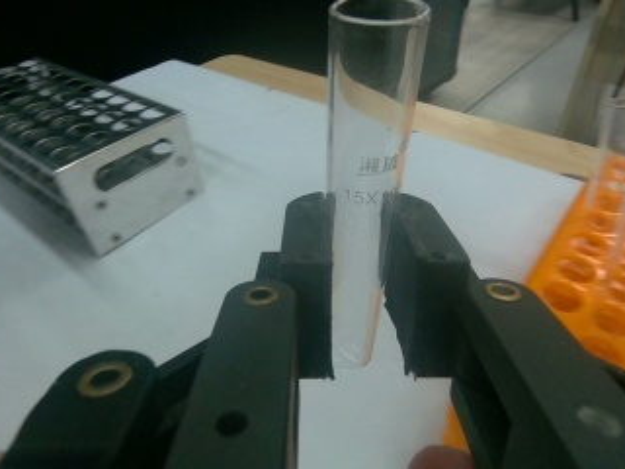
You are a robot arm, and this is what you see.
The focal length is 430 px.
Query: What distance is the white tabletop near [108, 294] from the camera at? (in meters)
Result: Approx. 0.29 m
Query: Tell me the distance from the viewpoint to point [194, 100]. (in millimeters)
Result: Approx. 509 mm
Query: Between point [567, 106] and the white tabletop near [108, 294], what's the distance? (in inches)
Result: Approx. 63 in
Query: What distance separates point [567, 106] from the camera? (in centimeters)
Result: Approx. 142 cm
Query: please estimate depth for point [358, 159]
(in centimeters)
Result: Approx. 8 cm
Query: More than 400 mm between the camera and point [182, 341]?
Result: No
